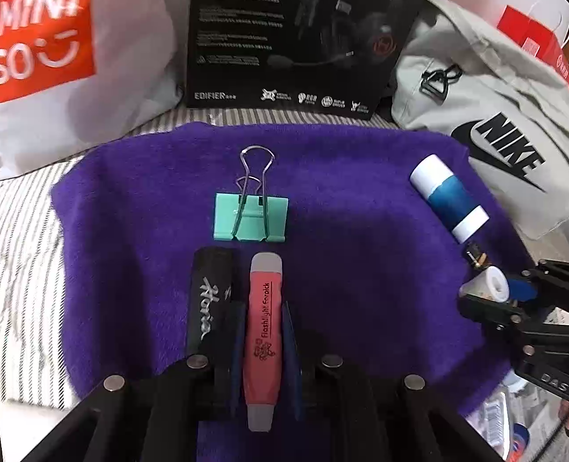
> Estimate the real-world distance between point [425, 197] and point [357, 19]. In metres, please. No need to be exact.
approx 0.17 metres
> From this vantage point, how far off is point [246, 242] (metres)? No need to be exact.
Point [246, 242] sits about 0.16 metres away.
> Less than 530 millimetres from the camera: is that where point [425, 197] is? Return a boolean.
true
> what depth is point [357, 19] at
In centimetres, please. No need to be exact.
Roughly 18 centimetres from the viewpoint.
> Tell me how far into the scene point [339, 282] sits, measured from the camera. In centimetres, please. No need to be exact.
Roughly 16 centimetres.
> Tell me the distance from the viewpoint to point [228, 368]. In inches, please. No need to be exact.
I'd estimate 3 inches.
